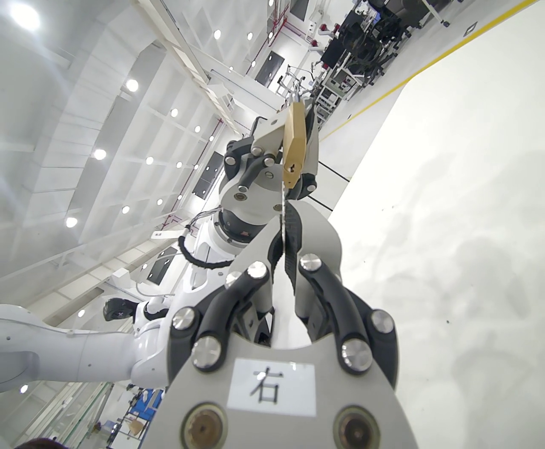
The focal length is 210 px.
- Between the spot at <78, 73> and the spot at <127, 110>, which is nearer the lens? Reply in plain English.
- Depth-wise, of the spot at <127, 110> and the spot at <78, 73>, the nearer is the spot at <78, 73>.
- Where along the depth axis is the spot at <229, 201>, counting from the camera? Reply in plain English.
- The spot at <229, 201> has a depth from the camera of 0.19 m.
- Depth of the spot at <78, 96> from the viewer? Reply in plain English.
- The spot at <78, 96> sits 2.77 m from the camera.
